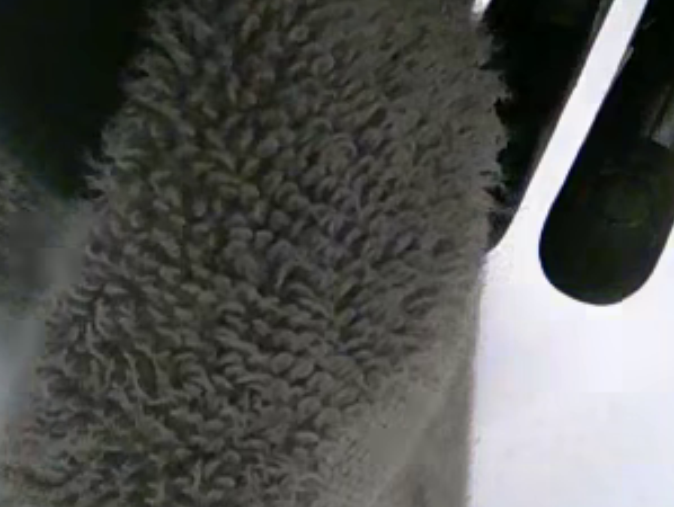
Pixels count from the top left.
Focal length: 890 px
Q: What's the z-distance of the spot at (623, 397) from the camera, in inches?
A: I'd estimate 12.3 inches.
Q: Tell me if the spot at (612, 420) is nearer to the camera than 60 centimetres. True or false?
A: true
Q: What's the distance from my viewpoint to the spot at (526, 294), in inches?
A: 12.6 inches.
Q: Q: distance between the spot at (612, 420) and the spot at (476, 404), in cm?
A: That's roughly 5.9 centimetres.
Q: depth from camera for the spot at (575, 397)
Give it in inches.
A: Estimated at 11.8 inches.
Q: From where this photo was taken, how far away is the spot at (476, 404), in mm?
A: Its depth is about 275 millimetres.
